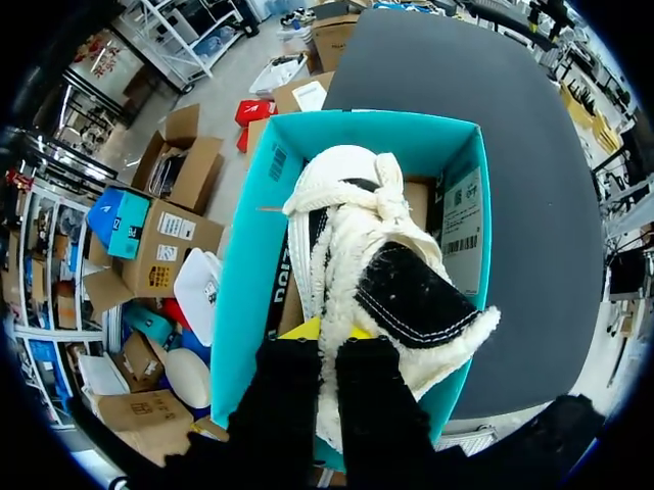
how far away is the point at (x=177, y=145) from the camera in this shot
about 1220mm

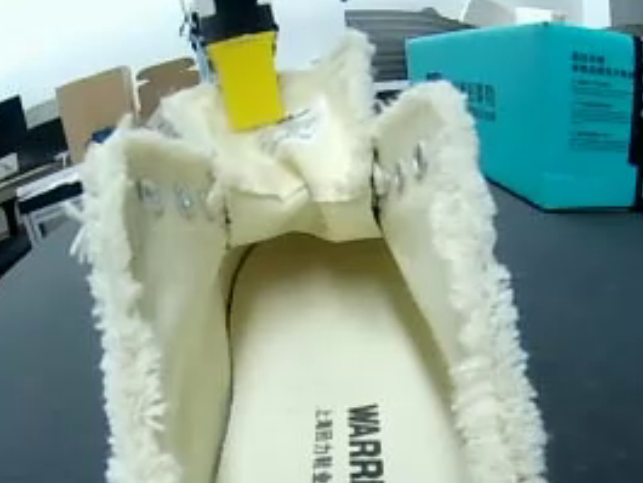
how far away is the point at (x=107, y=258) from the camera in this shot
about 93mm

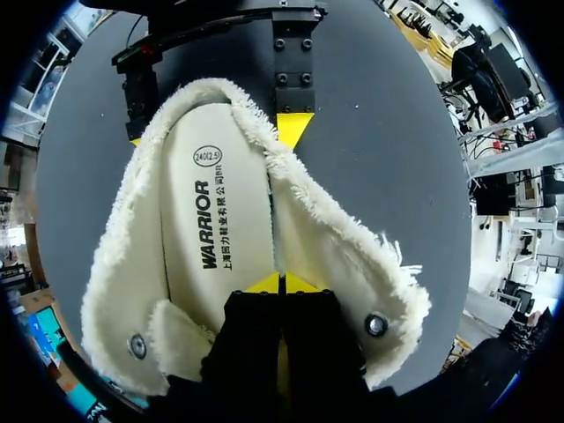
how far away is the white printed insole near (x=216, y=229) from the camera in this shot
about 95mm

